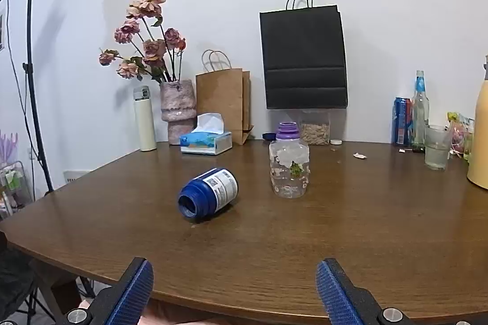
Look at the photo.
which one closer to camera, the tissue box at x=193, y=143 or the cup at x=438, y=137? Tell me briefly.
I'd say the cup.
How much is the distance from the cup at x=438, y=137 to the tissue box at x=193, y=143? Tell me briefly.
About 69.5 cm, straight-line.
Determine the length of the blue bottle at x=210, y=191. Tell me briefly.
I'd put the blue bottle at x=210, y=191 at 10.4 cm.
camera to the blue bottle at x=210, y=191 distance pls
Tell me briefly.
It's 41.4 cm away.
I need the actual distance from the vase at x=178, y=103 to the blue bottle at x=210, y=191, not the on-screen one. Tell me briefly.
Roughly 62.5 cm.
